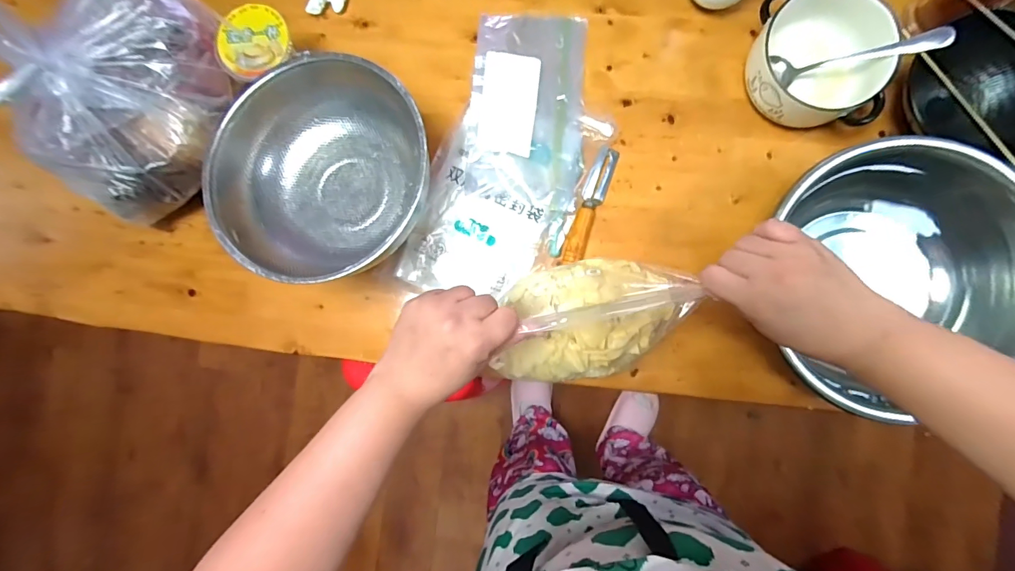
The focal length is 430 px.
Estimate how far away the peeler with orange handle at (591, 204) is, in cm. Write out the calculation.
Edge pixels: (610, 148), (568, 263)
Real size across the view ≈ 16.2 cm
Apparent size = √((610 − 568)² + (263 − 148)²) = 122 px
Depth = focal length × real size ÷ apparent size = 430 × 16.2 ÷ 122 = 57.1 cm
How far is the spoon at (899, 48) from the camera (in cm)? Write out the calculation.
Edge pixels: (771, 70), (955, 38)
Real size across the view ≈ 22.4 cm
Apparent size = √((955 − 771)² + (70 − 38)²) = 187 px
Depth = focal length × real size ÷ apparent size = 430 × 22.4 ÷ 187 = 51.5 cm
